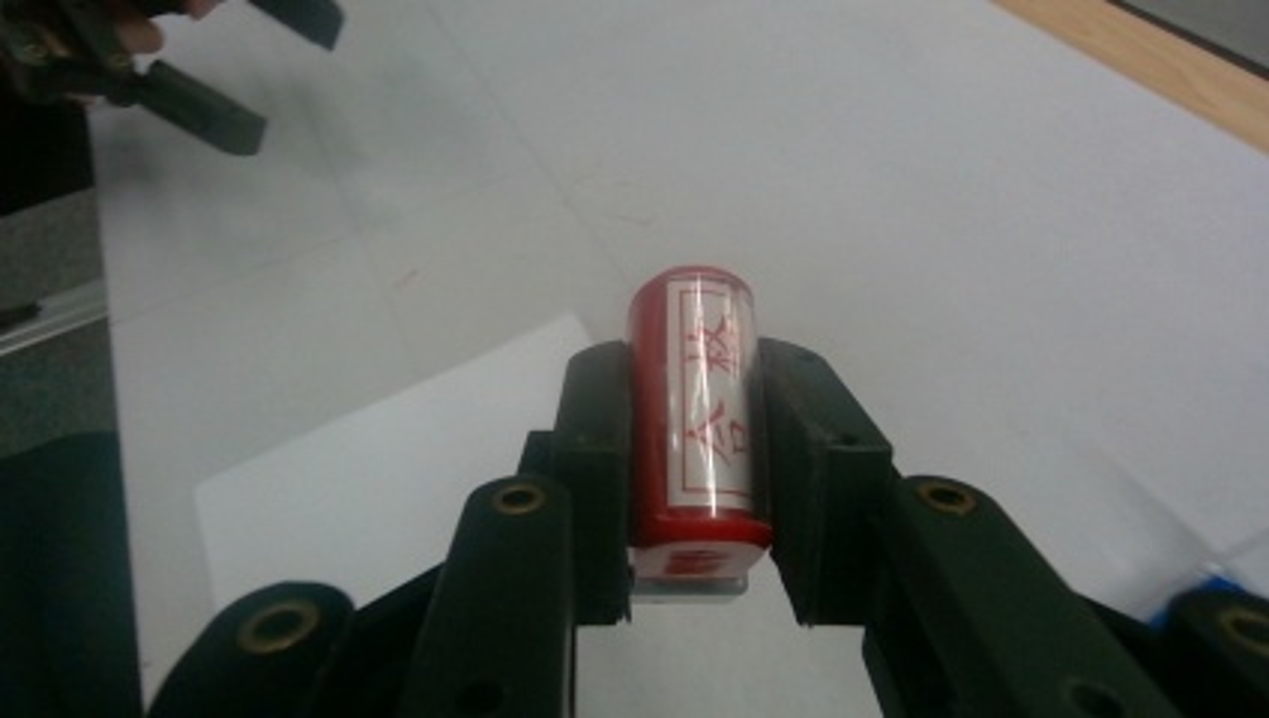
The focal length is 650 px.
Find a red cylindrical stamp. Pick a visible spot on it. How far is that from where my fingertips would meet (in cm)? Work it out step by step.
Where the fingertips would meet: at (684, 396), depth: about 11.2 cm
Red cylindrical stamp: at (698, 525), depth: about 8.4 cm
Forward = object depth - fingertip depth = 8.4 - 11.2 = -2.8 cm
Right of the fingertips: about 0.0 cm
Down from the fingertips: about 1.5 cm
Total distance = sqrt(forward^2 + right^2 + down^2) = sqrt((-2.8)^2 + 0.0^2 + 1.5^2) = 3.2 cm
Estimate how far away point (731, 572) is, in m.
0.096
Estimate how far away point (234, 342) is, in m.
0.261
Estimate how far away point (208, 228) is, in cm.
30.0
